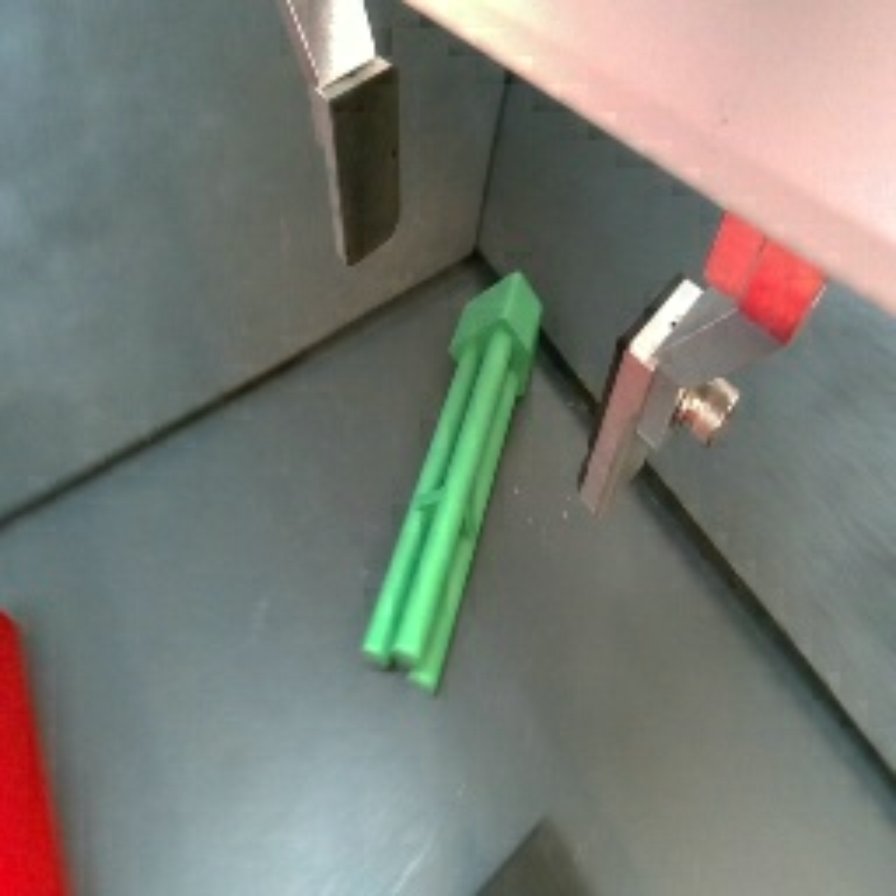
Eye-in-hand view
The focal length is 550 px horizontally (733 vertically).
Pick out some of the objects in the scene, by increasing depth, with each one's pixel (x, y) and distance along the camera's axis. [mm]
red object: [775, 288], 85 mm
green plastic object: [495, 337], 260 mm

